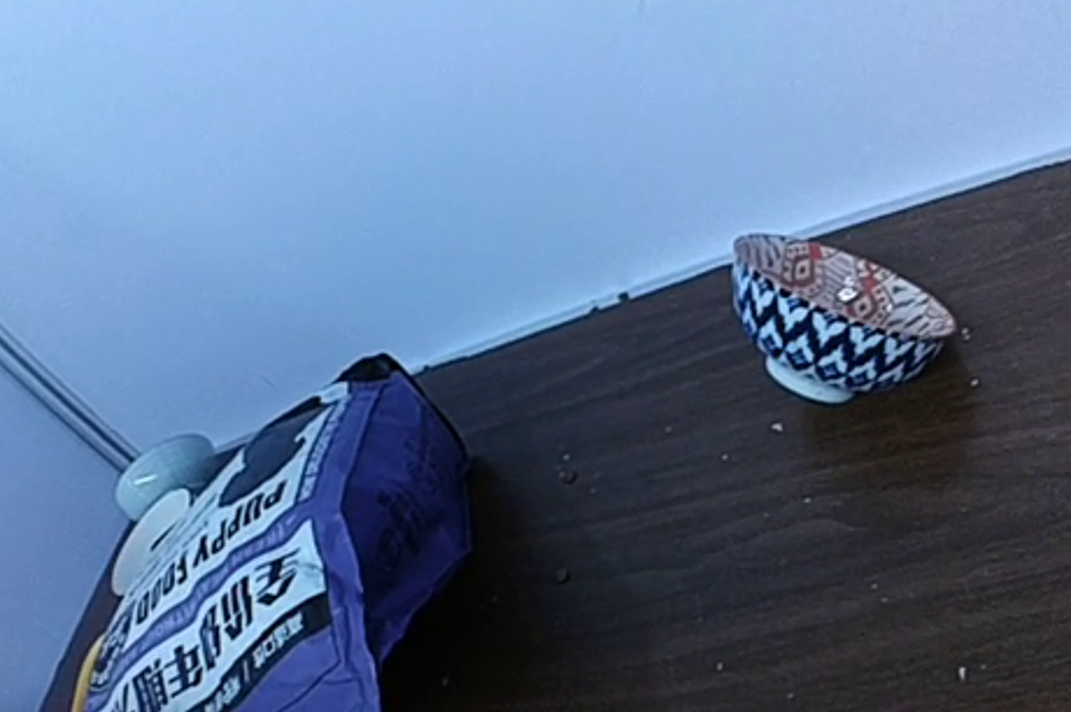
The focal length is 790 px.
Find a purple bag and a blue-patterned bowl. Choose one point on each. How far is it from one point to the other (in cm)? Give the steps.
Purple bag: pixel (250, 636), depth ≈ 31.8 cm
Blue-patterned bowl: pixel (841, 326), depth ≈ 32.4 cm
Offset across the image ≈ 29.0 cm
Depth offset = 32.4 − 31.8 = 0.6 cm
Distance = √(offset across the image² + depth offset²) = √(29.0² + 0.6²) = 29.0 cm
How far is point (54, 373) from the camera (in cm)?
79.9
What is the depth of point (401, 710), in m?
0.411
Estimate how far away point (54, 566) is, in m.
0.768
